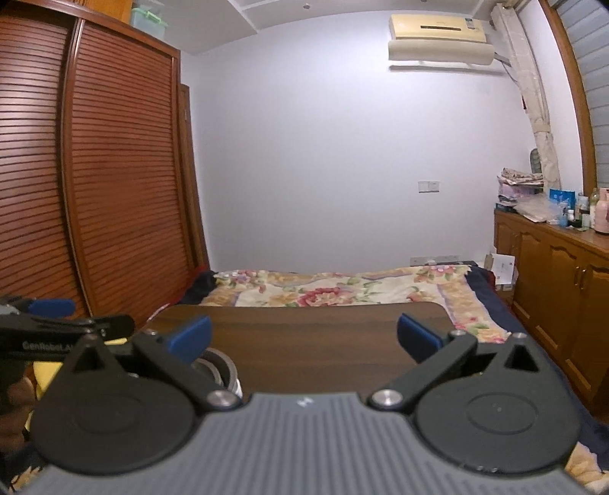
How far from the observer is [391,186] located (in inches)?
80.35

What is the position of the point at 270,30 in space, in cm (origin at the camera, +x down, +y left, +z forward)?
(-191.6, 31.6, 188.2)

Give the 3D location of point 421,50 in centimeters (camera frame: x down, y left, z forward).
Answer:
(-149.0, -85.7, 156.9)

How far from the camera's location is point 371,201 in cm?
210.0

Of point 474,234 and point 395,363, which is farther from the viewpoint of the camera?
point 474,234

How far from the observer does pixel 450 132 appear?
1829 millimetres

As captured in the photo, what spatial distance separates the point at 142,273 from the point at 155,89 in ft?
2.943

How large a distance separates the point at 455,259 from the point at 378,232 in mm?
682

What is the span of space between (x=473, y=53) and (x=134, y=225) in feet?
8.159

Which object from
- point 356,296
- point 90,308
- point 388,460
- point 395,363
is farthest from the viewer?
point 356,296

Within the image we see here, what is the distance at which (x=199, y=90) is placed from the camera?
2.136 metres

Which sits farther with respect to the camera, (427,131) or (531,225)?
(427,131)

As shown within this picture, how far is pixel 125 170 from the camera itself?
954 millimetres

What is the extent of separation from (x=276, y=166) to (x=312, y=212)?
0.471m

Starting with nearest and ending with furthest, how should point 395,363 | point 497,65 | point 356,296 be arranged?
point 395,363
point 356,296
point 497,65

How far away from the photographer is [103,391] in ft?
0.160

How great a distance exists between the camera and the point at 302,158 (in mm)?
2122

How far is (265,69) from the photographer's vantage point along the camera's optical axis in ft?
6.526

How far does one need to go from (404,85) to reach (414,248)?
4.259 feet

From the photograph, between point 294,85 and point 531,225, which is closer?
point 531,225

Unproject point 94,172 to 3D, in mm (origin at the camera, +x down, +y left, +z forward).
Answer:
(-288, 787, 795)

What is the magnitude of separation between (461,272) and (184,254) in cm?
143.4

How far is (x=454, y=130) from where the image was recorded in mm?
1819
